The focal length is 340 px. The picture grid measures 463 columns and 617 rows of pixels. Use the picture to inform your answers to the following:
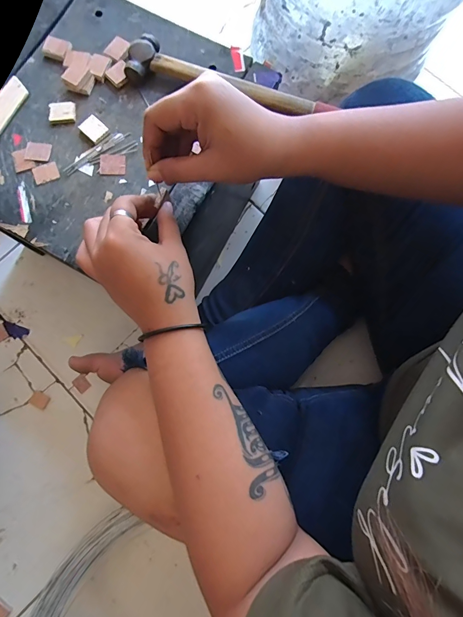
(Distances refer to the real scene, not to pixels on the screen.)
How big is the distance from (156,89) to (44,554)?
59.0 centimetres

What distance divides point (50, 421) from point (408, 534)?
46.8 cm

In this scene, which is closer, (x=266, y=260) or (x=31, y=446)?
(x=266, y=260)

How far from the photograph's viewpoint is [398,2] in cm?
31.5

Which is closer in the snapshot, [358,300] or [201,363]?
[201,363]

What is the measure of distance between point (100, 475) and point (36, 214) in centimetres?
25.2

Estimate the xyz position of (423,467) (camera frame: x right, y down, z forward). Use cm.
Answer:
(10.6, 8.8, 18.5)

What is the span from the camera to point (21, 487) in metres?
0.466

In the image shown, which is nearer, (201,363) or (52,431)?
(201,363)

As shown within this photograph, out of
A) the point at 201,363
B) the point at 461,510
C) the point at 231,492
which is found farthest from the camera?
the point at 201,363

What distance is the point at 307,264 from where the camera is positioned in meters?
0.405

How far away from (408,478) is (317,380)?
304 millimetres

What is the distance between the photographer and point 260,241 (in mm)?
409

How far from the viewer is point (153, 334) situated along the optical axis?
10.26 inches

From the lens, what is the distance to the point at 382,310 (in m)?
0.405

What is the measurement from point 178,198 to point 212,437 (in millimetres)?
218

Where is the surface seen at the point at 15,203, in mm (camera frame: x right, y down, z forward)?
(-206, -100, 320)

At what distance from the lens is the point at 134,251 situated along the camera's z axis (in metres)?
0.246

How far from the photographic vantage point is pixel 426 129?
238mm

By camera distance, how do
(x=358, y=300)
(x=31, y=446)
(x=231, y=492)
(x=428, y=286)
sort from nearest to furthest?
1. (x=231, y=492)
2. (x=428, y=286)
3. (x=358, y=300)
4. (x=31, y=446)

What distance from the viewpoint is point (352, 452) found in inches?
12.80

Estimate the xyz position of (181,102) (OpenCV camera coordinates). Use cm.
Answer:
(-3.3, -13.6, 22.2)

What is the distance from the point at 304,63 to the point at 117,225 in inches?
13.32
